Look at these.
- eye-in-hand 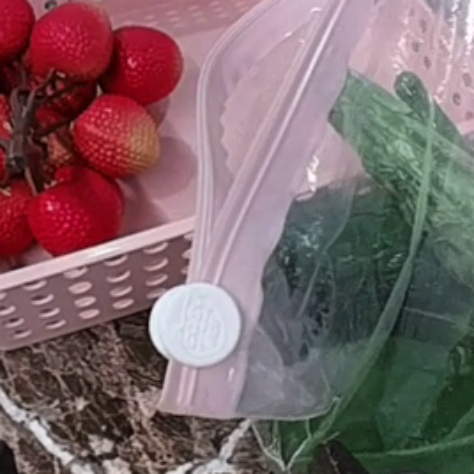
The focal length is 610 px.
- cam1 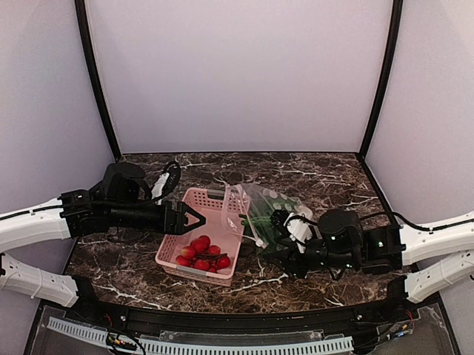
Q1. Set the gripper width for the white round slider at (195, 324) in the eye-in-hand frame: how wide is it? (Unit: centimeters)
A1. roughly 1.8 centimetres

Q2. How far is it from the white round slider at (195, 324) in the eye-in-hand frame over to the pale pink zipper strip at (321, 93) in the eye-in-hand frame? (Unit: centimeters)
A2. Approximately 5.4 centimetres.

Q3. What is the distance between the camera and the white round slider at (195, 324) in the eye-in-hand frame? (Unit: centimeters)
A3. 11.3 centimetres or so.

